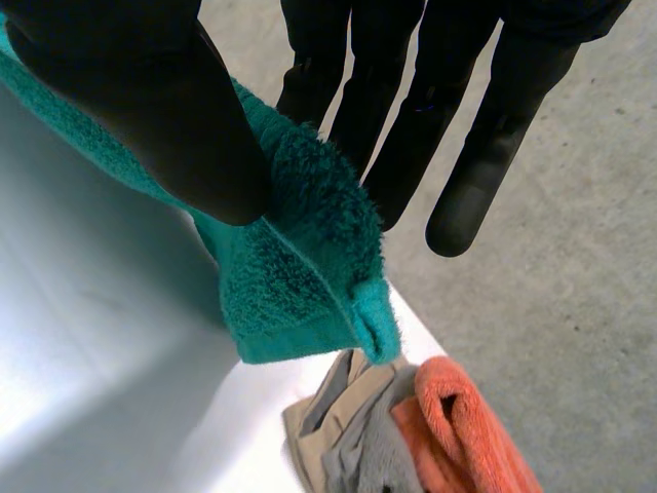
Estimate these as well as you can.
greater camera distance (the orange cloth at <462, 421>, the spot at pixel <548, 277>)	the spot at pixel <548, 277>
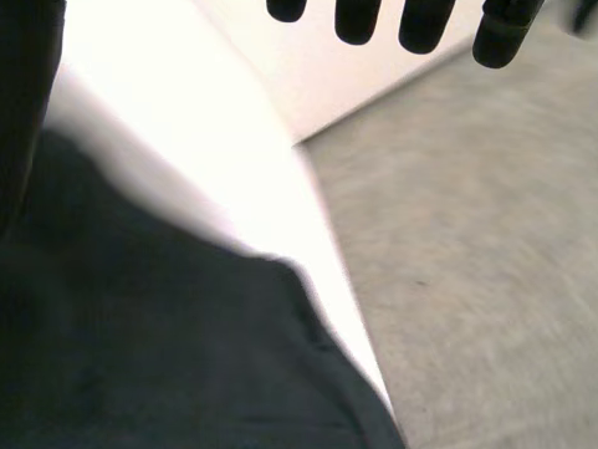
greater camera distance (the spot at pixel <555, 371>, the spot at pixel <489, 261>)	the spot at pixel <489, 261>
